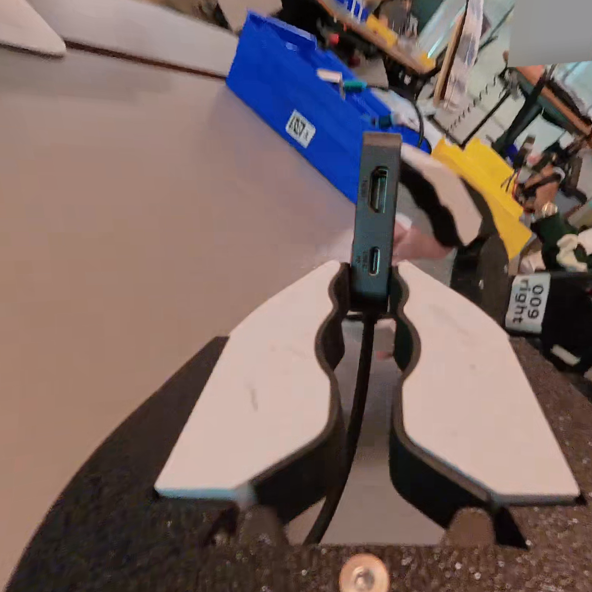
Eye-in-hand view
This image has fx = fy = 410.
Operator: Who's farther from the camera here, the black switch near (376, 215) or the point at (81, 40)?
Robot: The point at (81, 40).
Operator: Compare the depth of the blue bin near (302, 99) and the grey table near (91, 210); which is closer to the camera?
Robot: The grey table.
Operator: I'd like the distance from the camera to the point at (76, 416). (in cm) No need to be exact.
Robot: 22 cm.
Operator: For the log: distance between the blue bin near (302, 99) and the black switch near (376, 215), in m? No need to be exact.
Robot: 0.50 m.
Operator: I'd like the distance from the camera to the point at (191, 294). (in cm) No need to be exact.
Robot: 31 cm.
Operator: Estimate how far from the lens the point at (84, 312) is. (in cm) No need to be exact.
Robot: 26 cm.
